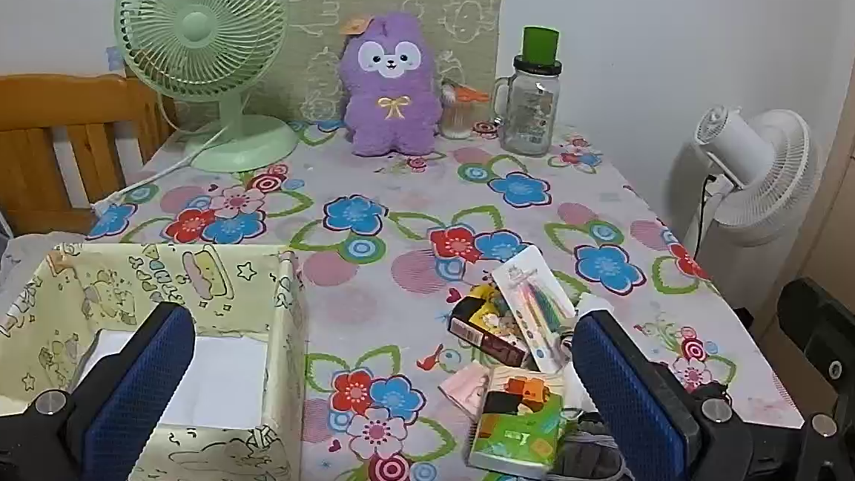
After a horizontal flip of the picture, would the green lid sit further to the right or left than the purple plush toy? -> Left
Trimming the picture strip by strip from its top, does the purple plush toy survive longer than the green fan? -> Yes
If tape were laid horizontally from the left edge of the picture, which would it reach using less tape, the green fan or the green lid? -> The green fan
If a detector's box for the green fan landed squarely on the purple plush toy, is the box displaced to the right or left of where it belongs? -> Right
